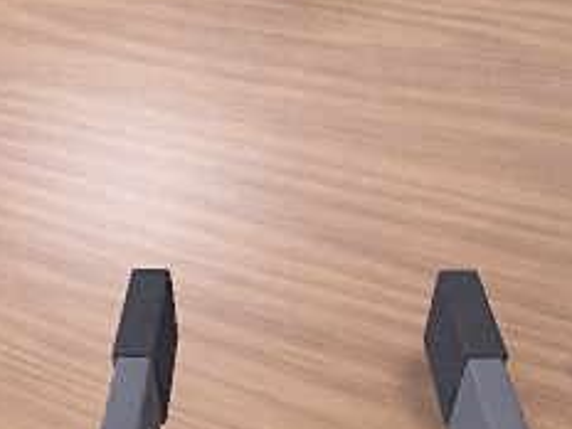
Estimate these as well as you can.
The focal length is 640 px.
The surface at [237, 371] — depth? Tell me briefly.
Estimated at 10.0 inches.
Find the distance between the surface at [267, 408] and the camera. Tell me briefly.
Roughly 9.8 inches.
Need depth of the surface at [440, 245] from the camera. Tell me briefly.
9.4 inches or so.
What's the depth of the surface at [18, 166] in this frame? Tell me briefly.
Approximately 11.5 inches.
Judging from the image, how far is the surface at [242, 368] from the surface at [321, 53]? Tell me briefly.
About 5.1 inches, straight-line.
